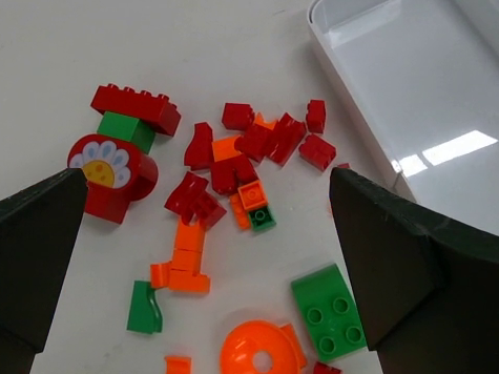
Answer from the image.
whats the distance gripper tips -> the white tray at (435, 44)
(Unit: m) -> 0.224
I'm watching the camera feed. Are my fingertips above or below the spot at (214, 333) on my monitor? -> above
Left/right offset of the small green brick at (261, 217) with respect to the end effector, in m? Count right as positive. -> 0.033
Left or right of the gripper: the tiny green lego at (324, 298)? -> right
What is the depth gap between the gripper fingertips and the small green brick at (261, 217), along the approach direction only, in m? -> 0.048
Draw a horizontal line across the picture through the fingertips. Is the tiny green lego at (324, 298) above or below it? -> below
